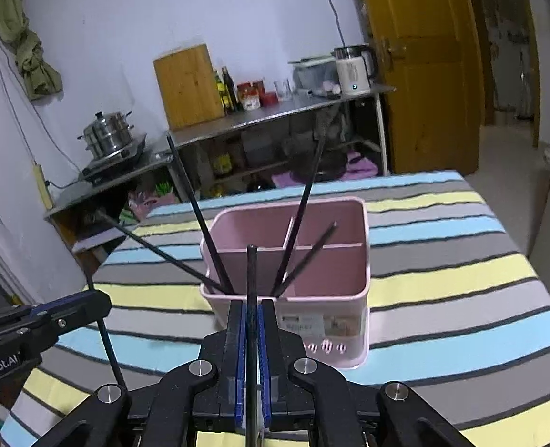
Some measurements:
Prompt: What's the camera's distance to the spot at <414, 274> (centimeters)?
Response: approx. 33.7 cm

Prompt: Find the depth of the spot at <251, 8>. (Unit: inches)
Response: approx. 51.8 in

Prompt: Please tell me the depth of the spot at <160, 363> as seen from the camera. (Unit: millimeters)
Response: approx. 306 mm

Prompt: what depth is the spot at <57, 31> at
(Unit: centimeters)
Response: approx. 106.4 cm

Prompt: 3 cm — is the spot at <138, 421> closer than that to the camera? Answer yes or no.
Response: no

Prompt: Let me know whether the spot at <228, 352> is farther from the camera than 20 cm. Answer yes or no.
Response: no

